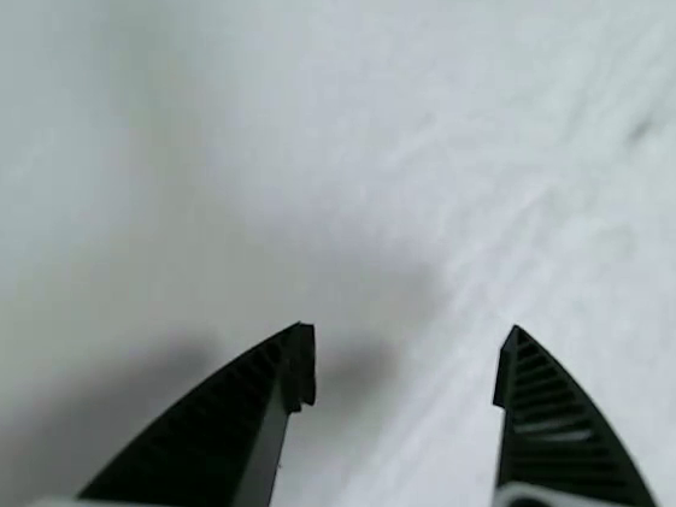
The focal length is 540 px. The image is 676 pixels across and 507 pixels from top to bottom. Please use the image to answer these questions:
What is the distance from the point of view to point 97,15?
0.590ft

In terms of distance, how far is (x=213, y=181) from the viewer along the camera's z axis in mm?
163

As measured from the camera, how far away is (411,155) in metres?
0.165

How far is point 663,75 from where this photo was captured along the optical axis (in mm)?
173

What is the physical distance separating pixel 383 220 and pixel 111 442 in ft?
0.314

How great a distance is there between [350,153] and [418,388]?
72 mm

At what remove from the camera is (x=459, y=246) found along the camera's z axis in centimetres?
15.7

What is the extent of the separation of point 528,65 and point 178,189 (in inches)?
4.55

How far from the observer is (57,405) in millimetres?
147

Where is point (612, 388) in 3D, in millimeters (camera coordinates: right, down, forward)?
(74, 36, 146)

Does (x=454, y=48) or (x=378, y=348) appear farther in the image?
(x=454, y=48)

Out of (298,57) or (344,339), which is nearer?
(344,339)

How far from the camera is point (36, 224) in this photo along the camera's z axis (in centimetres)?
16.1

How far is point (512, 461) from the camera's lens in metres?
0.086

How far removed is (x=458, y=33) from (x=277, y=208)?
0.083 metres

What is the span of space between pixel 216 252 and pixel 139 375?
0.040 m

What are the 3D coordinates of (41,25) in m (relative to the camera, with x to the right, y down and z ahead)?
(-0.096, -0.074, 0.179)

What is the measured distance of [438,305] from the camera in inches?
6.00

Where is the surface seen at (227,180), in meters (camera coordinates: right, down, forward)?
(-0.033, -0.022, 0.164)

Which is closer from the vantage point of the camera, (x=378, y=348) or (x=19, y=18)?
(x=378, y=348)
